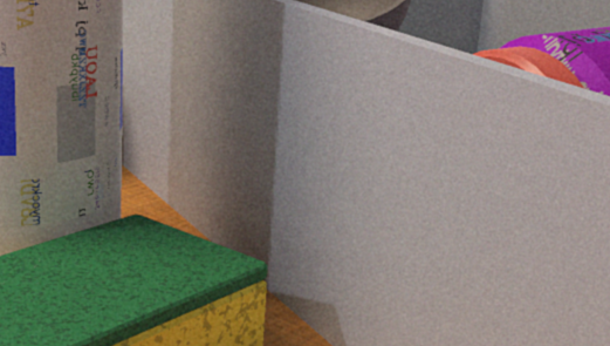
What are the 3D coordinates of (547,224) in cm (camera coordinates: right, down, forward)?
(6.4, 1.4, 26.4)

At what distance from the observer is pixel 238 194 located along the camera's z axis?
1.412 ft

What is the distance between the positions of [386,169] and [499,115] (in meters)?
0.060

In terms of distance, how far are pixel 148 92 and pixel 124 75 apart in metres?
0.037

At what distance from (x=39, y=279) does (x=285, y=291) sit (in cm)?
11.2

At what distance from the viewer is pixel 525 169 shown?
270mm

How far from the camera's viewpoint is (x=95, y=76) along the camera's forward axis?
1.177ft

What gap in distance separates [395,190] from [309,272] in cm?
7.0

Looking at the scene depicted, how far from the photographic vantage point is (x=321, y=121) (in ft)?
1.188

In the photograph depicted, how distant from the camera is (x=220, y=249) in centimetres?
36.0

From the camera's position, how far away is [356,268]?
35.0 cm

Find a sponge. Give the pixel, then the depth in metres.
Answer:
(76, 332), 0.290 metres

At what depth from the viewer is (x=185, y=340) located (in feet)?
1.057

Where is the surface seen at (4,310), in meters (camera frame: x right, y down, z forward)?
(-0.093, 0.042, 0.300)

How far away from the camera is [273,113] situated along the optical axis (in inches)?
15.53
